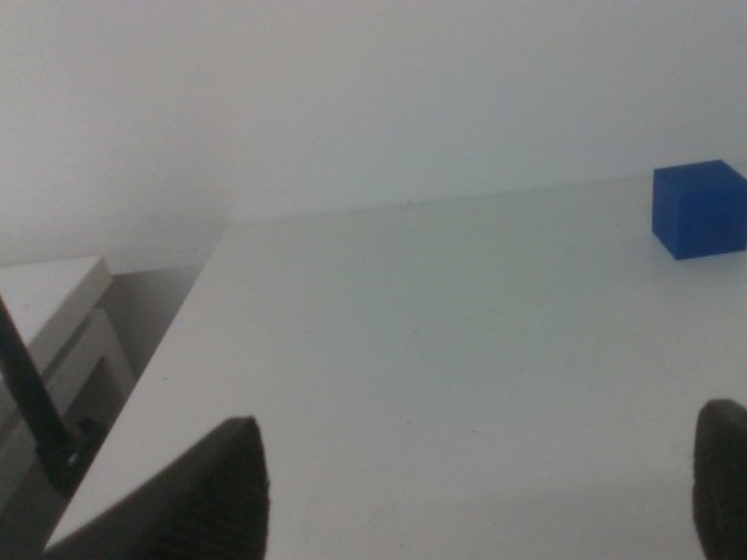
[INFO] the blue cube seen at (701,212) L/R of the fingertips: right
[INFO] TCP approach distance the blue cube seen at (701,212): 369 mm
